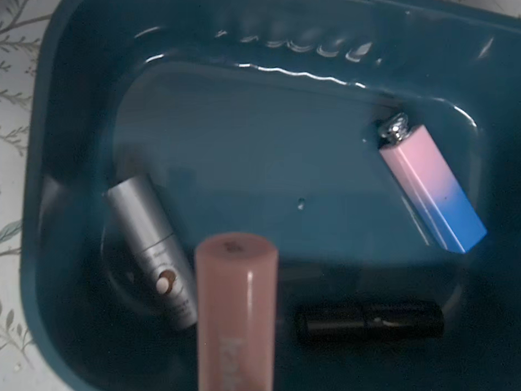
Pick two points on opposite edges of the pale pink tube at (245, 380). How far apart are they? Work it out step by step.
Actual size ≈ 1.6 cm
Opposite edges: (199, 380), (272, 380)
Size in pixels = 272 - 199 = 73 px
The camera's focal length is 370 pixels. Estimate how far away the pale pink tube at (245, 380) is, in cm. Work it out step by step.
Depth = focal length × actual size / size in pixels = 370 × 1.6 / 73 = 8.1 cm
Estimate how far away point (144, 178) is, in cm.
18.3
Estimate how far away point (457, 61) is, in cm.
18.2
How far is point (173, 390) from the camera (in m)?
0.152
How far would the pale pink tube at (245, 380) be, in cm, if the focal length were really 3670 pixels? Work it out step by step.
Depth = focal length × actual size / size in pixels = 3670 × 1.6 / 73 = 80.4 cm
